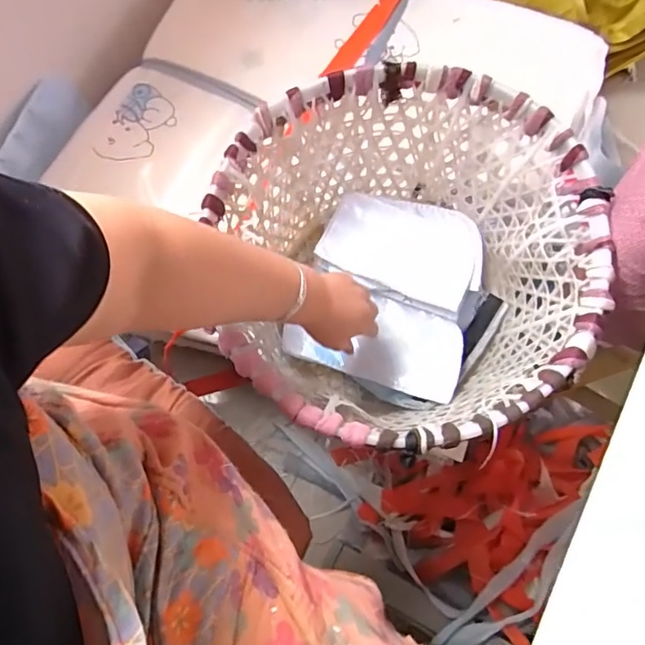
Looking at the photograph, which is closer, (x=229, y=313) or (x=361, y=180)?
(x=229, y=313)

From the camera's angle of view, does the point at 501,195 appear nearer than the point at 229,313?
No

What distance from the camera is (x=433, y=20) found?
0.914 m

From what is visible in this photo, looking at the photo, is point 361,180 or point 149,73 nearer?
point 361,180

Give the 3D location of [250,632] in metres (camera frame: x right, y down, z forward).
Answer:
(-0.044, 0.190, 0.309)

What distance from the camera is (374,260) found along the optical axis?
2.268ft

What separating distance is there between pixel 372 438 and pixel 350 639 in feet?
0.582

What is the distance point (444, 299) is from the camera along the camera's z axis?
0.657 metres

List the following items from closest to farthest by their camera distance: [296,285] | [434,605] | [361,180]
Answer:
[296,285] → [361,180] → [434,605]

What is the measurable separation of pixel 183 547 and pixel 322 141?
49.4 cm

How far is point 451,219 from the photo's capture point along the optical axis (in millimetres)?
733

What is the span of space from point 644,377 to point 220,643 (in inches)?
11.35

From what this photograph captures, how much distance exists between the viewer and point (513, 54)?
0.879m

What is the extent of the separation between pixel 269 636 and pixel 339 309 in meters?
0.287

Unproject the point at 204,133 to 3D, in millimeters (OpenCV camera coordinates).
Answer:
(-192, -307, 820)

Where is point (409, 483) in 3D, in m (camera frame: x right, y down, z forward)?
(0.150, 0.278, 0.869)

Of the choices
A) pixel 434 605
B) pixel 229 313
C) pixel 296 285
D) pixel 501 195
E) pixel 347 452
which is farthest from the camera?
pixel 347 452

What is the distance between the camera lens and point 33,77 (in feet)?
2.543

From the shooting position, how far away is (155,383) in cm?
50.5

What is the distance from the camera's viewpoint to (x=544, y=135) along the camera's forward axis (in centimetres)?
56.5

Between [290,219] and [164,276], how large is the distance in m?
0.403

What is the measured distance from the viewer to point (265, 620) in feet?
1.036

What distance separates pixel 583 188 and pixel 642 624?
447mm
